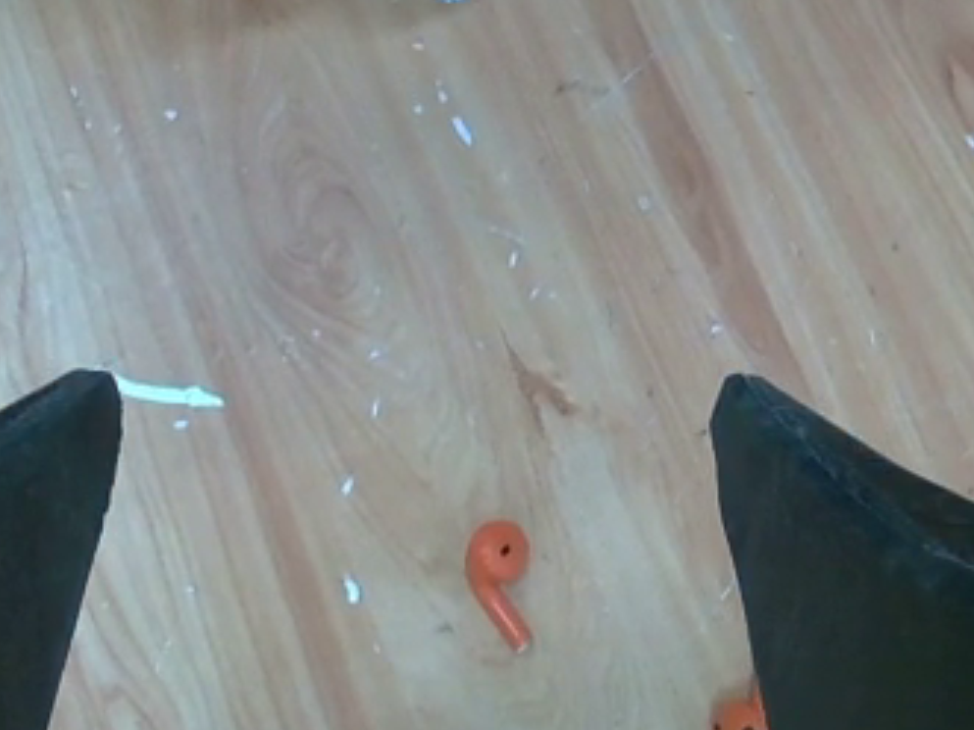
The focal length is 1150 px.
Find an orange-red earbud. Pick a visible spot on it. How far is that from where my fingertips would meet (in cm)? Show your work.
Where the fingertips would meet: pixel (412, 405), depth ≈ 14.9 cm
Orange-red earbud: pixel (501, 548), depth ≈ 28.9 cm
Forward = object depth - fingertip depth = 28.9 - 14.9 = 14.0 cm
Right of the fingertips ≈ 1.6 cm
Down from the fingertips ≈ 5.5 cm
Distance = √(forward² + right² + down²) = √(14.0² + 1.6² + 5.5²) = 15.1 cm
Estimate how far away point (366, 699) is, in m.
0.288
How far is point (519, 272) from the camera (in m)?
0.312
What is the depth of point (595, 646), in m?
0.297
